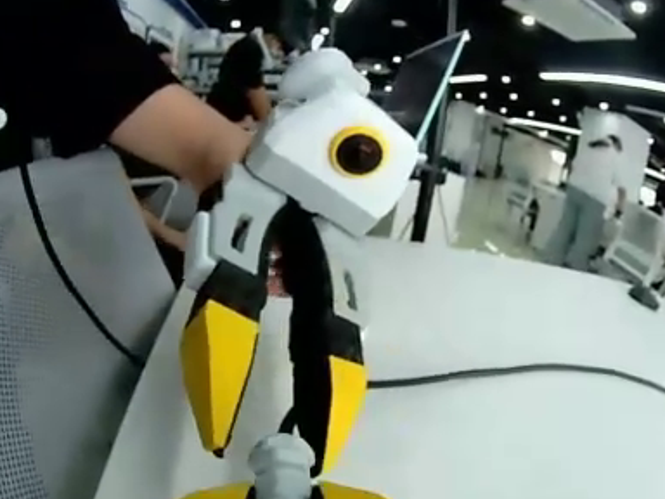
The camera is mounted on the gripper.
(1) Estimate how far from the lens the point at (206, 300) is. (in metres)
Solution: 0.122 metres
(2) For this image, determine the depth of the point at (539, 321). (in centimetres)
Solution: 43.2 centimetres
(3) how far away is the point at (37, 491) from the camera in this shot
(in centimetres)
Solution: 11.3 centimetres
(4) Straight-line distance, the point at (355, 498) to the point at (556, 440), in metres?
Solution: 0.245 metres
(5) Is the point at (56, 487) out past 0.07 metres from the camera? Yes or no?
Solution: yes
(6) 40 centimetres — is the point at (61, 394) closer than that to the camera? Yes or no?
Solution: yes
